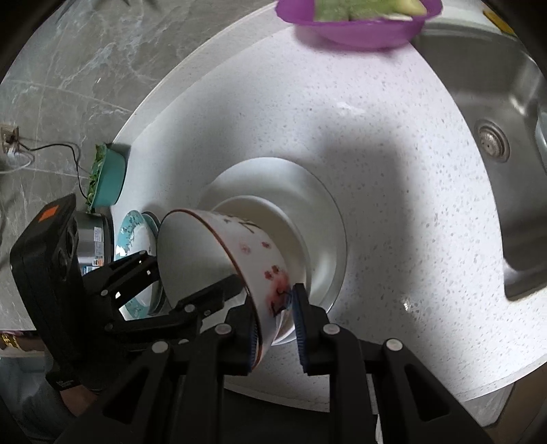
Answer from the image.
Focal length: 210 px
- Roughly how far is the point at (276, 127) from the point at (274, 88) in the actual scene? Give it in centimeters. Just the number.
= 7.0
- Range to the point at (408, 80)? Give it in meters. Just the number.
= 0.148
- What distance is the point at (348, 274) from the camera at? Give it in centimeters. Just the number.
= 18.0
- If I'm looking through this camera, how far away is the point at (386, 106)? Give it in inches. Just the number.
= 6.4
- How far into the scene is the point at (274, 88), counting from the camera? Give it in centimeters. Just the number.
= 23.3
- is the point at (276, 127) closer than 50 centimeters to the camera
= Yes
